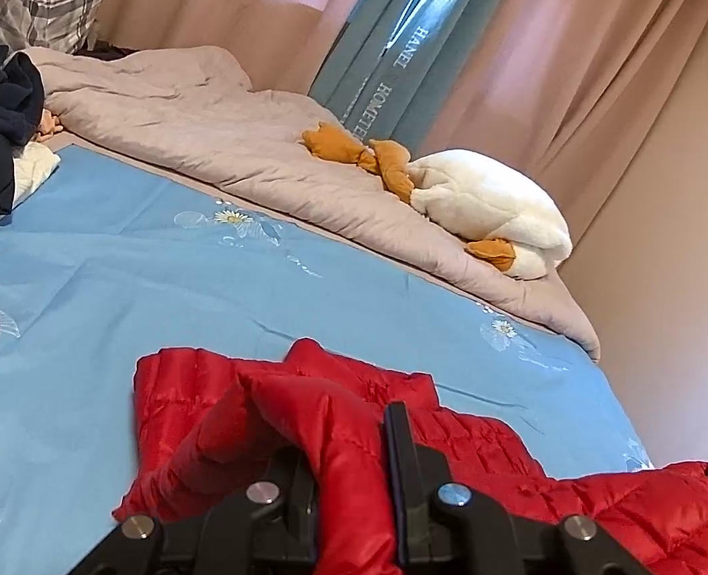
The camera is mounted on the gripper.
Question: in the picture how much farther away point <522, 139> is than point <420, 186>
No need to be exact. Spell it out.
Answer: eighteen inches

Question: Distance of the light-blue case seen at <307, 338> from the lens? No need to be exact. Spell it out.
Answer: can't see any light-blue case

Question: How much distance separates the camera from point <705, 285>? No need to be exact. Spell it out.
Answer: forty inches

